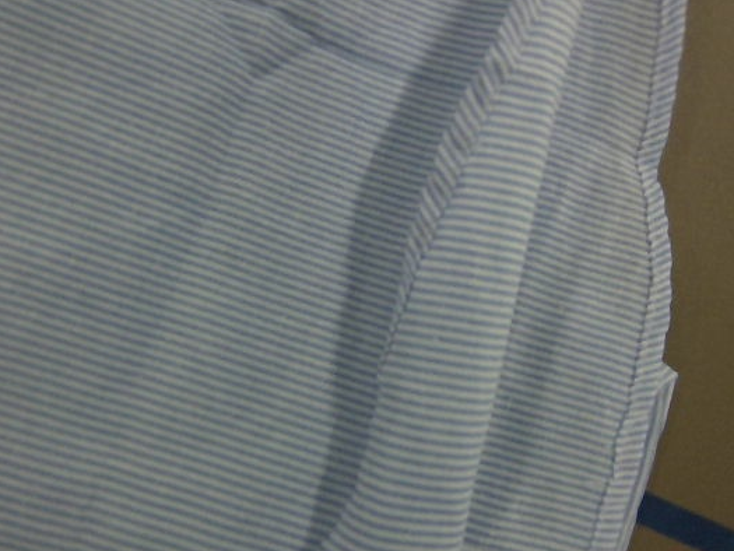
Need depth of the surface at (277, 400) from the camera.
about 6.8 inches
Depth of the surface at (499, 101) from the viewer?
about 6.6 inches
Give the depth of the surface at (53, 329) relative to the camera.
about 6.3 inches
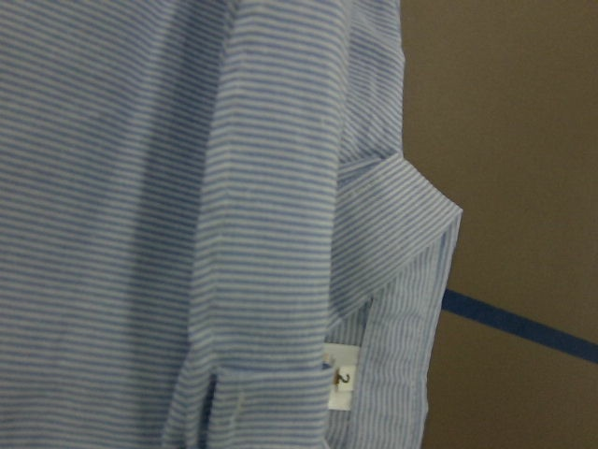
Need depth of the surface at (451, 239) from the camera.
about 7.6 inches
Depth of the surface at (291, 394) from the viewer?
about 5.5 inches
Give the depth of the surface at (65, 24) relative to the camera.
about 5.6 inches
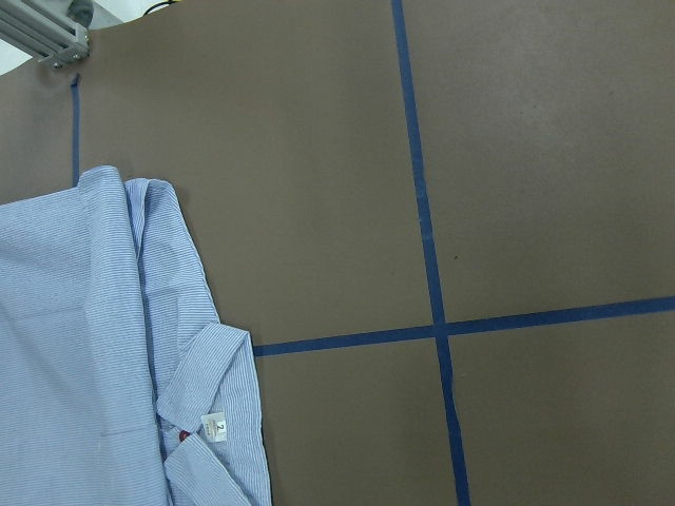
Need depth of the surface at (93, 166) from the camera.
about 22.3 inches
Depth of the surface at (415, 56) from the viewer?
about 17.4 inches
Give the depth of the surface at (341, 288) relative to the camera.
about 17.0 inches
